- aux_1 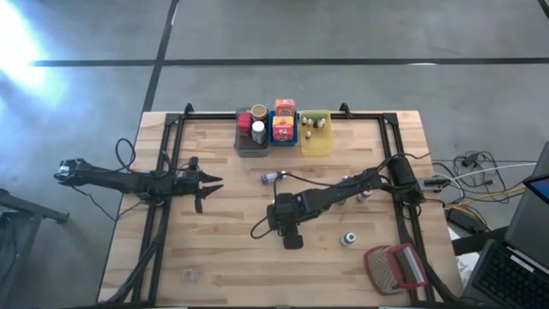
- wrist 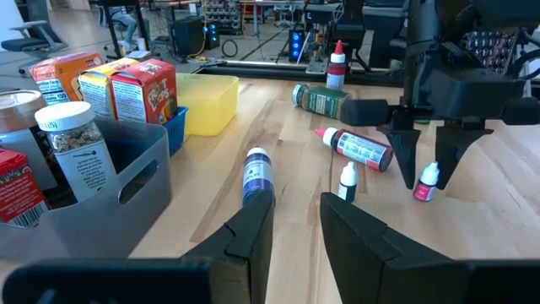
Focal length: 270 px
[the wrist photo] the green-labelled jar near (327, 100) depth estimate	50 cm
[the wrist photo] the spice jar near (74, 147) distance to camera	26 cm
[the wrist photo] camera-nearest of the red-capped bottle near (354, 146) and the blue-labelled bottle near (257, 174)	the blue-labelled bottle
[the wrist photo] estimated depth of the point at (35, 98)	30 cm
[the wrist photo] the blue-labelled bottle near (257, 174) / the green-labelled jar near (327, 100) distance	26 cm
